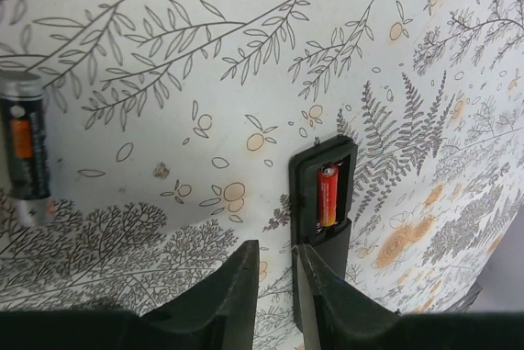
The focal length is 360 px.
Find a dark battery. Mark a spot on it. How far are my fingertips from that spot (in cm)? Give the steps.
Where the fingertips would meet: at (277, 250), depth ≈ 14.9 cm
Dark battery: at (17, 89), depth ≈ 8.5 cm
Ahead = object depth − fingertip depth = 8.5 − 14.9 = -6.4 cm
Right of the fingertips ≈ -6.2 cm
Down from the fingertips ≈ -4.6 cm
Total distance = √(ahead² + right² + down²) = √((-6.4)² + (-6.2)² + (-4.6)²) = 10.0 cm
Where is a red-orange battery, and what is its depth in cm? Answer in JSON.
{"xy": [328, 174], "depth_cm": 17.7}
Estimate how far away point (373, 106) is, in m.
0.19
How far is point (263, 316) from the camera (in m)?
0.23
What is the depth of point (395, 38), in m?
0.17
